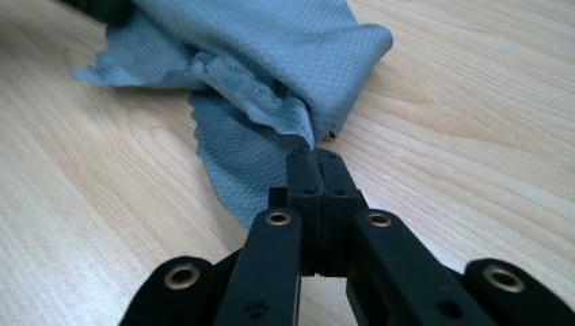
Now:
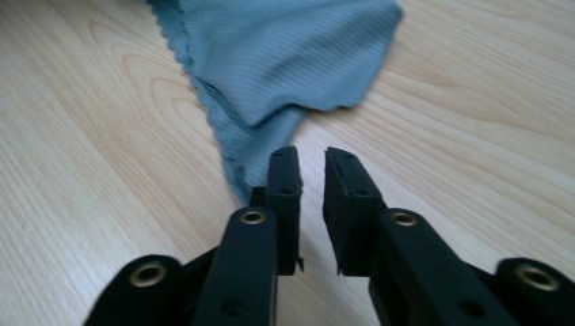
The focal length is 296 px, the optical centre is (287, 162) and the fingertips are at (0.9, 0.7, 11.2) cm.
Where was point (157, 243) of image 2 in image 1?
[137, 279]
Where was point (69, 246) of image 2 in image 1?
[45, 289]
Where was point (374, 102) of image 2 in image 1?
[353, 123]
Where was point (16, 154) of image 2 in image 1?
out of view
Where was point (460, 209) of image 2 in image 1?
[436, 227]
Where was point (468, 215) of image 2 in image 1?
[444, 232]
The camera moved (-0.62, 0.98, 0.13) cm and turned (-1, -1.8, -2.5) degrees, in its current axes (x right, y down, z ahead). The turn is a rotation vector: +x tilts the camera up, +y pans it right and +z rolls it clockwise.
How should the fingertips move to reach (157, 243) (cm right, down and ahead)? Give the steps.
Match in image 1: (137, 279)
Lens distortion: small
Without the rotation = (137, 279) rotated by (1, 1.8, 2.5) degrees = (145, 265)
Parallax in y = 265 - 243 = 22 px
Pixels from centre = 265 - 162 = 103 px
Depth = (focal length * move down - pixels from centre * move ahead) / parallax = (296 * 0.98 - 103 * 0.13) / 22 = (290.08 - 13.39) / 22 = 276.69 / 22 = 12.6 cm
Right of the camera = (x - centre x) * depth / focal length = (157 - 287) * 12.6 / 296 = -5.5 cm
Down from the camera = (y - centre y) * depth / focal length = (243 - 162) * 12.6 / 296 = 3.4 cm
Offset = (right, down, depth) - fingertips = (-5.5, 3.4, 12.6) - (0.9, 0.7, 11.2) = (-6.4, 2.7, 1.4) cm
Between the fingers? no
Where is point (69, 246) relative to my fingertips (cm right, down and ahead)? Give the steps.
Match in image 1: (45, 289)
Lens distortion: small
Without the rotation = (45, 289) rotated by (1, 1.8, 2.5) degrees = (57, 270)
Parallax in y = 270 - 246 = 24 px
Pixels from centre = 270 - 162 = 108 px
Depth = (focal length * move down - pixels from centre * move ahead) / parallax = (296 * 0.98 - 108 * 0.13) / 24 = (290.08 - 14.04) / 24 = 276.04 / 24 = 11.5 cm
Right of the camera = (x - centre x) * depth / focal length = (69 - 287) * 11.5 / 296 = -8.5 cm
Down from the camera = (y - centre y) * depth / focal length = (246 - 162) * 11.5 / 296 = 3.3 cm
Offset = (right, down, depth) - fingertips = (-8.5, 3.3, 11.5) - (0.9, 0.7, 11.2) = (-9.4, 2.6, 0.3) cm
Between the fingers? no
